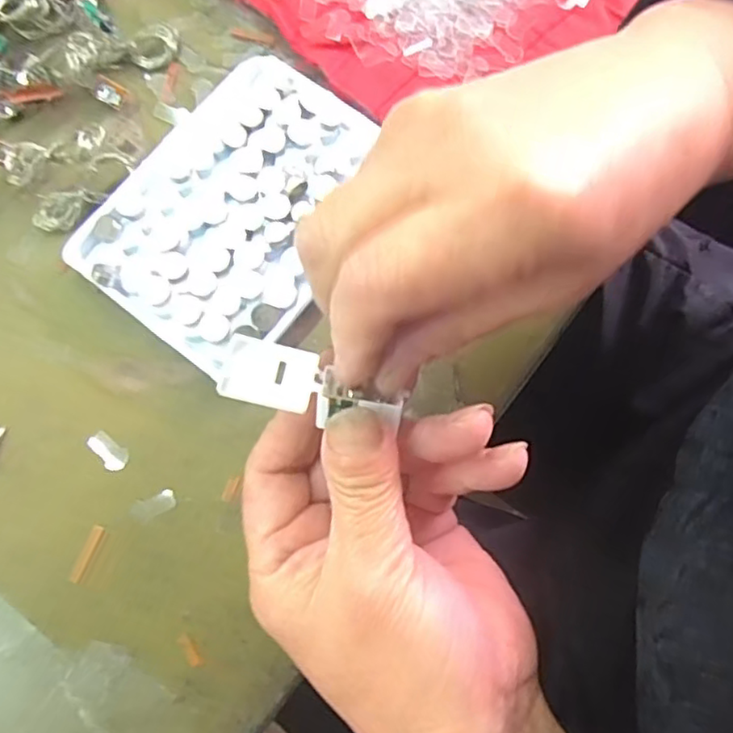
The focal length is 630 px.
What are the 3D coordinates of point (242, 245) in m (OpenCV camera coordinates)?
(-0.051, -0.050, 0.261)

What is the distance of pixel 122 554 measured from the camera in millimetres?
244

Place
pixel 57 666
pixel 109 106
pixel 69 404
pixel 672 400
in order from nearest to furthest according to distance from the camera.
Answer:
pixel 57 666
pixel 69 404
pixel 109 106
pixel 672 400

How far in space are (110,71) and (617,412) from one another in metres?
0.32

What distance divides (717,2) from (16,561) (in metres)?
0.30

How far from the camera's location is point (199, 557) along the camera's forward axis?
24.4 centimetres

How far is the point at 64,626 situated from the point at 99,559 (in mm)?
26

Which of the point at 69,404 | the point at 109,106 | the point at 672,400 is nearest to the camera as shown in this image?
the point at 69,404

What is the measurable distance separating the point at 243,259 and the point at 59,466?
110mm

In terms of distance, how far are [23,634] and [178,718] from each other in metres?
0.07

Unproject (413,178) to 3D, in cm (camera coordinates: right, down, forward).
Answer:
(1.1, -4.5, 15.1)

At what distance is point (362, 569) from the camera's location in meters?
0.18

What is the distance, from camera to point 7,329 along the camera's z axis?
26.8 cm

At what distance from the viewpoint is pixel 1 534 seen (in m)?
0.24

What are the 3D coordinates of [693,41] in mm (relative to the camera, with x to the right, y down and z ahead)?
(89, -88, 173)

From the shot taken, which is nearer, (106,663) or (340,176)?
(106,663)

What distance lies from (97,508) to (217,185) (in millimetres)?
141

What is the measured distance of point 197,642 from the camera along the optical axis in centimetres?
23.6

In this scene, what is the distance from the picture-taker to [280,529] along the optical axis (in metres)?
0.20

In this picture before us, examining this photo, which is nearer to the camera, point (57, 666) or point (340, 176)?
point (57, 666)

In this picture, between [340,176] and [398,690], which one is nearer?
[398,690]

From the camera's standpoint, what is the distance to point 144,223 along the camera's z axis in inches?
10.59

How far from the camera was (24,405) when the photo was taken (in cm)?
25.8
